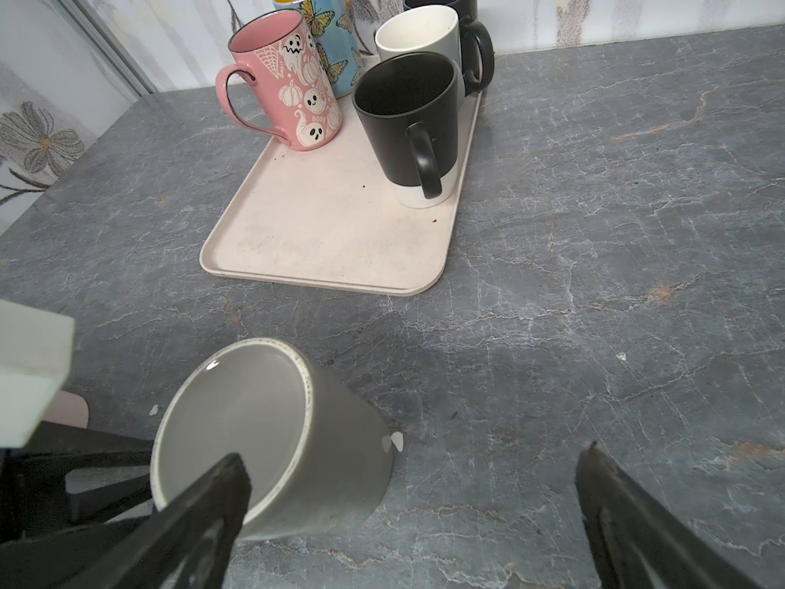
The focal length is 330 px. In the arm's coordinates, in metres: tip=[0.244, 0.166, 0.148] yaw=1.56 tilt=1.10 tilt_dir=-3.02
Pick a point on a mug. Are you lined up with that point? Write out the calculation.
Mug: pixel (326, 460)
Where the gripper would land if lowered straight down: (464, 505)
Error right in the picture ~ -0.049 m
Error up in the picture ~ 0.012 m
Picture right, in the arm's axes = (cos(yaw), sin(yaw)) = (cos(1.56), sin(1.56)) = (0.011, 1.000)
Picture up, in the arm's axes = (-sin(yaw), cos(yaw)) = (-1.000, 0.011)
Move = error right * picture right + error up * picture up = -0.049 * (0.011, 1.000) + 0.012 * (-1.000, 0.011) = (-0.013, -0.049) m
Target = tip + move = (0.244, 0.166) + (-0.013, -0.049) = (0.231, 0.117) m
Length of the move = sqrt((-0.013)**2 + (-0.049)**2) = 0.051 m
Lined up (within 0.02 m)? 0.051 >= 0.02, so no
